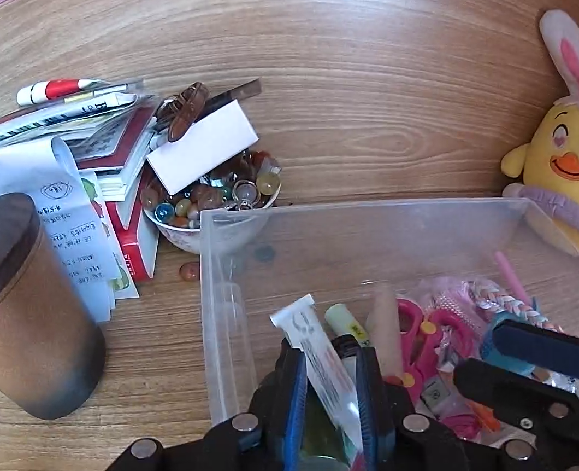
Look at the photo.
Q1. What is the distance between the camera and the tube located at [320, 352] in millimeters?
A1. approx. 139 mm

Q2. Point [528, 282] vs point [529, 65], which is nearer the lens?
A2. point [528, 282]

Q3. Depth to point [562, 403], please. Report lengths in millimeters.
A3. approx. 72 mm

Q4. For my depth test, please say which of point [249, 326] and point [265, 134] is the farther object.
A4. point [265, 134]

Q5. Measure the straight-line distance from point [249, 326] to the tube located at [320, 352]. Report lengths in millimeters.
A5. approx. 90 mm

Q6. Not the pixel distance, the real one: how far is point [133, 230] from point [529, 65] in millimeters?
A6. approx. 419 mm

